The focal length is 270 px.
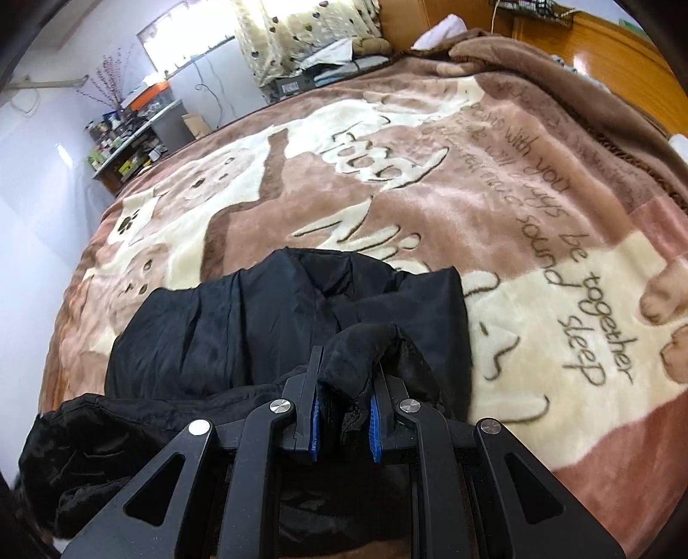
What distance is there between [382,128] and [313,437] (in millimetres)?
618

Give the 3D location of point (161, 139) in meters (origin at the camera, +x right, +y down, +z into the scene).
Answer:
(-1.127, -0.931, 1.176)

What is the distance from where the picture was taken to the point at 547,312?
0.756 feet

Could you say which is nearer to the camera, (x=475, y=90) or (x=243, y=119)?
(x=475, y=90)

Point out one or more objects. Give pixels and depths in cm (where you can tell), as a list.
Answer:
- jacket (259, 327): 23.6 cm
- wooden headboard (603, 39)

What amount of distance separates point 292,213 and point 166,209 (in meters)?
0.512

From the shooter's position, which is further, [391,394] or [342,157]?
[342,157]

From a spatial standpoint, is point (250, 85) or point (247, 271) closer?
point (247, 271)

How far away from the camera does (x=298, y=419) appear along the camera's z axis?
73 mm

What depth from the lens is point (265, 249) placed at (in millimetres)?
414

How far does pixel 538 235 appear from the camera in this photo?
0.878 feet

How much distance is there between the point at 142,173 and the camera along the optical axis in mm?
933

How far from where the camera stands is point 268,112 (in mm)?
821

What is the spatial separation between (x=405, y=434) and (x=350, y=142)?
1.925 ft

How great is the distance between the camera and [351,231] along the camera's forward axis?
0.383 metres

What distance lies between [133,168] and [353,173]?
5.945 feet

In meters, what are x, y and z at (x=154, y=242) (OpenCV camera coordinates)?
(-0.492, -0.120, 0.561)

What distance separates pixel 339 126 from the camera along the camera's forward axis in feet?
1.916
